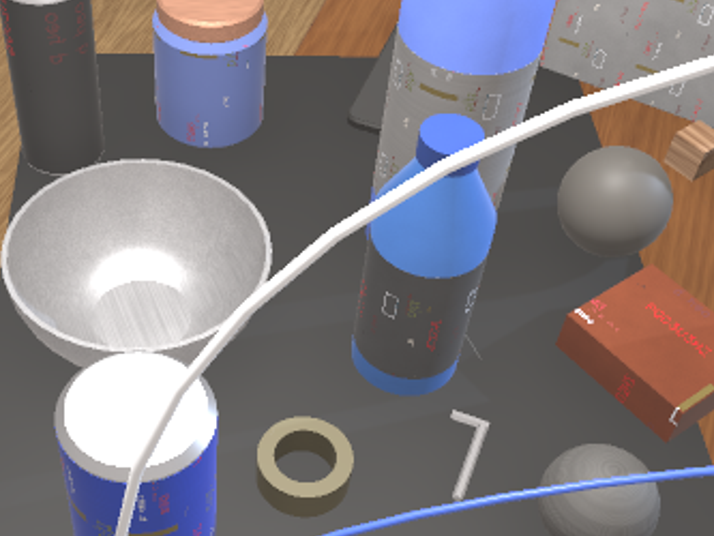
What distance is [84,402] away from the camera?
1.430ft

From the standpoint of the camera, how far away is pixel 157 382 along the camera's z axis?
1.465 ft

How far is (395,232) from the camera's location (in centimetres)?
53.4

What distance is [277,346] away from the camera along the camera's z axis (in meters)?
0.62

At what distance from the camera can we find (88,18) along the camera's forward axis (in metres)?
0.64

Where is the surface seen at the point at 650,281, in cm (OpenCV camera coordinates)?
(16.7, 0.9, 65.0)

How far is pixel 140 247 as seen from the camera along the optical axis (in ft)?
2.13

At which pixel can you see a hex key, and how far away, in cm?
[470,453], 58.2 cm

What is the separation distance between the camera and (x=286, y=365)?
2.019ft

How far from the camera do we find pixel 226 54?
0.68 m

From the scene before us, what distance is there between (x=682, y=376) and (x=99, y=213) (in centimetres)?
33.8

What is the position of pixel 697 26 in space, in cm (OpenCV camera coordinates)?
(22.2, -15.7, 76.0)
